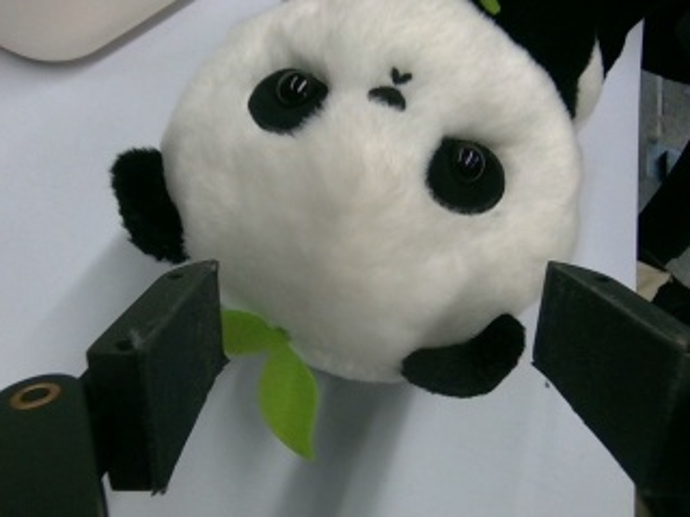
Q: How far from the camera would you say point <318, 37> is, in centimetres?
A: 12
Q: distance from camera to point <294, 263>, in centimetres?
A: 12
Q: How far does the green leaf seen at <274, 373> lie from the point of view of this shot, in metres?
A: 0.13
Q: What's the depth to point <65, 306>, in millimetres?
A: 176
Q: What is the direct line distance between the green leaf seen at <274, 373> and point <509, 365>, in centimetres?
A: 6
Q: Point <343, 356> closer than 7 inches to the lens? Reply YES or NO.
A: YES.
